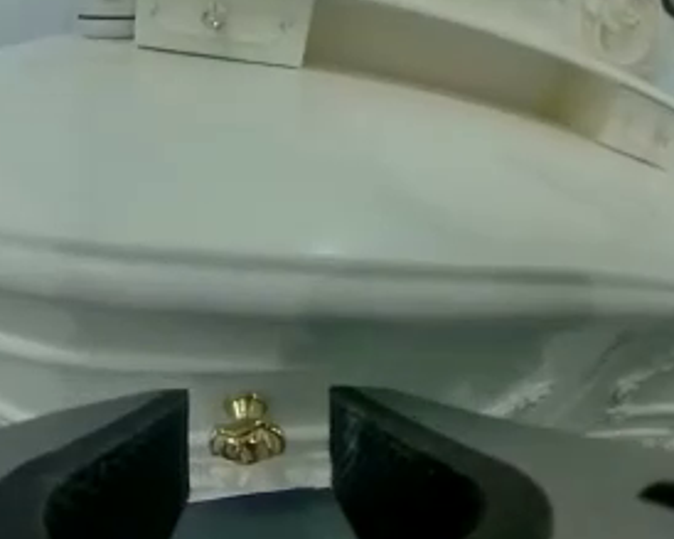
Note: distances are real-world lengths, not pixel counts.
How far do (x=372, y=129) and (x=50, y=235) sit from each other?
0.190 m

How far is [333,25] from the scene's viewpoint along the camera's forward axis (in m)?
0.371

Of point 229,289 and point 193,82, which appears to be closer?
point 229,289

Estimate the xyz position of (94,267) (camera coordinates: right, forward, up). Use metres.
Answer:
(-0.062, 0.083, -0.001)

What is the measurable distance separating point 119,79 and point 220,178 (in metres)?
0.154

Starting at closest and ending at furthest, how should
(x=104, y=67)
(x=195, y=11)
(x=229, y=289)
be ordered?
(x=229, y=289) → (x=104, y=67) → (x=195, y=11)

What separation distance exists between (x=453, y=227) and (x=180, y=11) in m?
0.315

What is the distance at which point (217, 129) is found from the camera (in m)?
0.163

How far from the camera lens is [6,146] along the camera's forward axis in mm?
106

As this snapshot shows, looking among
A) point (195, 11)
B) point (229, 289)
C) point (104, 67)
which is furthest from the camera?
point (195, 11)

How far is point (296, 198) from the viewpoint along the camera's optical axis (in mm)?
128

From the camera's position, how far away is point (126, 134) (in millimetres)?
137

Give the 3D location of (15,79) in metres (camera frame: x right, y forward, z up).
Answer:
(-0.208, 0.164, 0.120)

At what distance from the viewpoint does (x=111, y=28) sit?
30.7 cm

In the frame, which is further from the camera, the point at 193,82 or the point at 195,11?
the point at 195,11

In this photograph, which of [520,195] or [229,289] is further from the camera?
[520,195]

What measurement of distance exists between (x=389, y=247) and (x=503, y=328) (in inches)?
2.14

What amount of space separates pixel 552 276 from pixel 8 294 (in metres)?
0.179

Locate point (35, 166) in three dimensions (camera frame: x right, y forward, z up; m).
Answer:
(-0.108, 0.102, 0.034)

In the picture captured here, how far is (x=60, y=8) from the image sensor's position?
13.28 inches

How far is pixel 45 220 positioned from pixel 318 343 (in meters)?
0.096

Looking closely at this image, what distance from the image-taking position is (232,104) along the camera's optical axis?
0.191 m

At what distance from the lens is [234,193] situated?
0.120 metres
